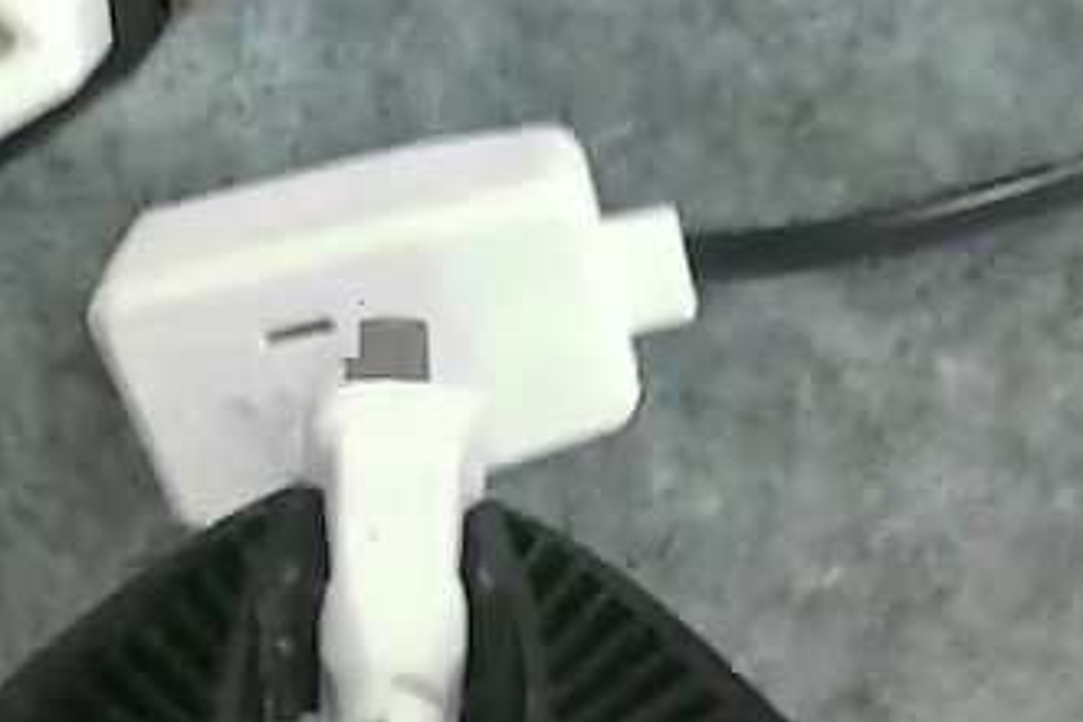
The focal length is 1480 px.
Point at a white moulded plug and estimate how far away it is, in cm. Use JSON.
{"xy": [395, 454], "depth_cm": 12.6}
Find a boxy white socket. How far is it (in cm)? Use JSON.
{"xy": [408, 310], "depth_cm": 13.7}
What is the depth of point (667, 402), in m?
0.16
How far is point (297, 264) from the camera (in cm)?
13.6
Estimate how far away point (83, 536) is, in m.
0.17
